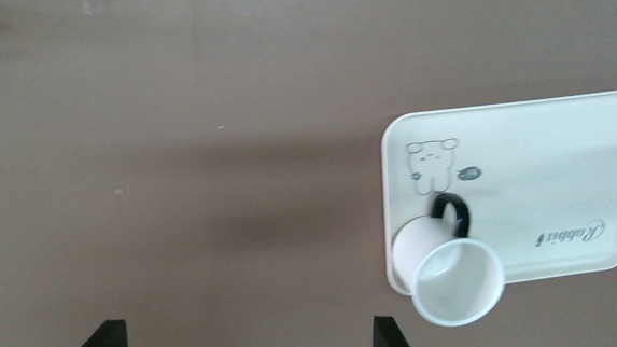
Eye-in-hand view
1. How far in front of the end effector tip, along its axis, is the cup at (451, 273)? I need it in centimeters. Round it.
31 cm.
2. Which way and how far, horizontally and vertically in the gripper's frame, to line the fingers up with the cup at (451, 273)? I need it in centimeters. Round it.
21 cm right; 8 cm down.
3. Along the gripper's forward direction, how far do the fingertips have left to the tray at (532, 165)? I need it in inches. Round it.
13 in.
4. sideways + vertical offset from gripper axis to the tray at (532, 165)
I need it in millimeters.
302 mm right; 39 mm up.
